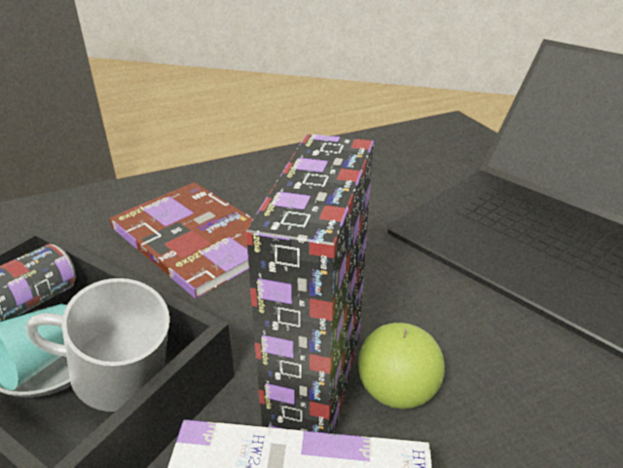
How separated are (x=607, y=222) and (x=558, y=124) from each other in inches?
6.44

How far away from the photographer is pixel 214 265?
67.4 centimetres

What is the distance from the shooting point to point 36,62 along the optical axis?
1747 mm

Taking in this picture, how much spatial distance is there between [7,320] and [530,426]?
51.4 cm

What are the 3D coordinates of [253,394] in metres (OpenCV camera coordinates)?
(-0.058, 0.159, 0.532)

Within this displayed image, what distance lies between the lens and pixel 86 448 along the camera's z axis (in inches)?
15.65

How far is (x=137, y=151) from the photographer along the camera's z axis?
8.800ft

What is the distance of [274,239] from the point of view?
0.350 metres

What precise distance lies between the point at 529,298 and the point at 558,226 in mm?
168

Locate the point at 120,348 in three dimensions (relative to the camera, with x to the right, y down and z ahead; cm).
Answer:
(-19.2, 11.4, 53.0)

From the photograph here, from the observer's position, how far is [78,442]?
482 mm

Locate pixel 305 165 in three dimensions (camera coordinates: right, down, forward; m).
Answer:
(-0.005, -0.054, 0.426)

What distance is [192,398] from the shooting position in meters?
0.494

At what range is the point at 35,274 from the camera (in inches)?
21.22

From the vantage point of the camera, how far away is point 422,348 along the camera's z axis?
49.0 centimetres

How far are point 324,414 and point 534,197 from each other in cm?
53.2

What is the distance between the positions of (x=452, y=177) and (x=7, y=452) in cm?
72.0

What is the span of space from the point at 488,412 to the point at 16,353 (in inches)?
17.39
